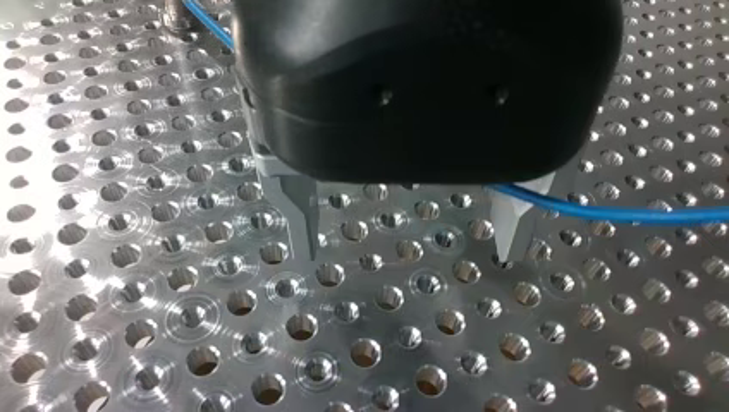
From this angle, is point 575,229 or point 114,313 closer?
point 114,313

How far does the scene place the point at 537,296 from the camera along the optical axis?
0.17 m

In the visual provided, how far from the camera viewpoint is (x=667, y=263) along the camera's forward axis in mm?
184

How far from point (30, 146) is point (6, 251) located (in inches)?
1.88

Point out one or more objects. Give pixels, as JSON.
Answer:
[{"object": "cable", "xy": [619, 210]}]

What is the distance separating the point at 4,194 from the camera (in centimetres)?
17.7

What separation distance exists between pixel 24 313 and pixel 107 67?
0.386ft

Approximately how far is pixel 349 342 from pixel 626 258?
0.343 ft

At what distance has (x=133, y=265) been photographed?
0.17 m

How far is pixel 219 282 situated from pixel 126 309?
2.7 centimetres

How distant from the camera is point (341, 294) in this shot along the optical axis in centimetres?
16.5

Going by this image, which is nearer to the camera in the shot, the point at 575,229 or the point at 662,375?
the point at 662,375

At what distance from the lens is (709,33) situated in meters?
0.29

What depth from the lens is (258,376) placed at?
0.15m

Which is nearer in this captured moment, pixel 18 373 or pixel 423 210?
pixel 18 373

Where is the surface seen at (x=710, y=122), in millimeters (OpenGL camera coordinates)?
(154, 45, -237)

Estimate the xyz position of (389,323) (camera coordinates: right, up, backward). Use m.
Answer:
(0.006, -0.031, -0.160)

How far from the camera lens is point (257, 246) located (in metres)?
0.17
